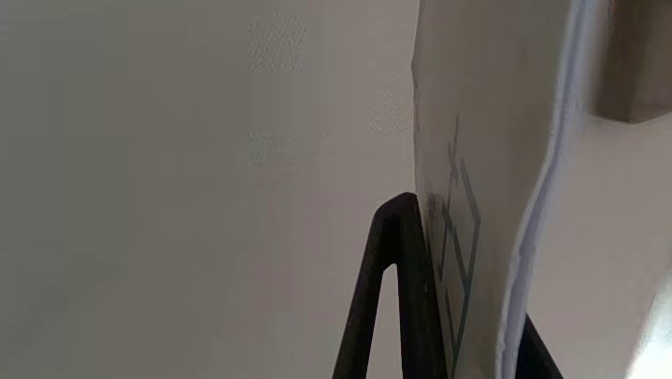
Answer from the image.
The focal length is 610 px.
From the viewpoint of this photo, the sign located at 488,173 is 7.6 centimetres away.
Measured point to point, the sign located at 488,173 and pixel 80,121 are 12.2 centimetres apart.
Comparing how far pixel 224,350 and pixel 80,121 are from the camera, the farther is pixel 224,350.
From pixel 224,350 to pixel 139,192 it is 7.7 centimetres.
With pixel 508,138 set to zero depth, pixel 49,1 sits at 7.6 centimetres.
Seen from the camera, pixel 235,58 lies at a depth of 17.5 centimetres.
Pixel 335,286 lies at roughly 24.0 centimetres from the camera.
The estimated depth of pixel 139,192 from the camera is 18.0 centimetres.
